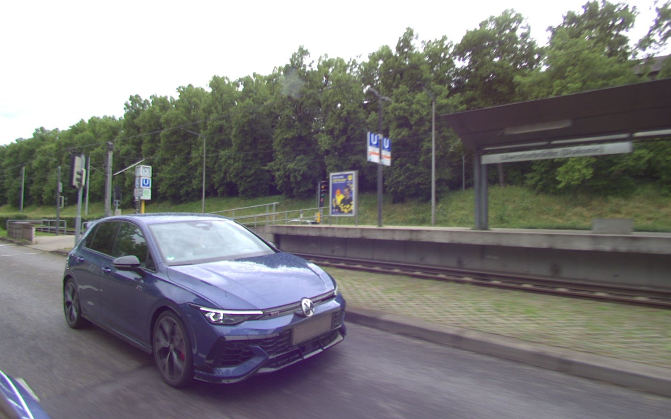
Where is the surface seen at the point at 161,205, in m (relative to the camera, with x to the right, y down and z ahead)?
(-25.90, -0.64, 55.79)

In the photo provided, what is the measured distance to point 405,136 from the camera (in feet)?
107

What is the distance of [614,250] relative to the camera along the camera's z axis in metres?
8.36

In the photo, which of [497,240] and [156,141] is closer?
[497,240]

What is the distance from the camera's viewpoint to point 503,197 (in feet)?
102

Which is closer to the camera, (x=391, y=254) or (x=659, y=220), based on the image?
(x=391, y=254)

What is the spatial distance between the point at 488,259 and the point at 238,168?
1555 inches

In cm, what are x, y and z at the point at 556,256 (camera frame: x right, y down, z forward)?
(543, 111, 963)

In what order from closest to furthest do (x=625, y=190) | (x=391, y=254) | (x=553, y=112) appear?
(x=553, y=112) → (x=391, y=254) → (x=625, y=190)

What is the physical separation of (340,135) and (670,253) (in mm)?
32700

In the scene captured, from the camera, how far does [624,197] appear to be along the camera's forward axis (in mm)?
26957

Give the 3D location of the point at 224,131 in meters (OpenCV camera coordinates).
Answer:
(-14.69, -10.04, 49.68)

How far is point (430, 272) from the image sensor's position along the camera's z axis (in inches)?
403

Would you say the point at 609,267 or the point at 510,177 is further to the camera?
the point at 510,177

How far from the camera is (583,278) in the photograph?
30.5 feet

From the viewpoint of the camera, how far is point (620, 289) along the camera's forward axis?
305 inches

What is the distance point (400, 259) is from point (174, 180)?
155 ft

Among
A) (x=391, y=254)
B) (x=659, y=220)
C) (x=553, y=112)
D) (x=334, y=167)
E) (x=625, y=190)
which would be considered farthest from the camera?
(x=334, y=167)

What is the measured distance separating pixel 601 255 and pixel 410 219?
23291 millimetres

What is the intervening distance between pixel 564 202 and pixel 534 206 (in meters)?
2.05

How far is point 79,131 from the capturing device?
7476 cm

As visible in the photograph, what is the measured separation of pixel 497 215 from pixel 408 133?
9.76 m

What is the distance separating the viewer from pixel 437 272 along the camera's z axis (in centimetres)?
1011
